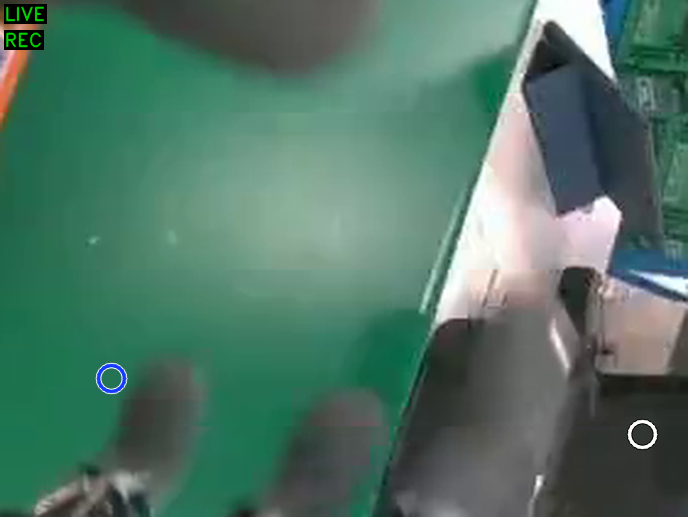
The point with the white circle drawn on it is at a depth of 1.4 metres.
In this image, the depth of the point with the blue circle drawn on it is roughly 0.5 metres.
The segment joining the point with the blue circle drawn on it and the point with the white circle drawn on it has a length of 1.0 metres.
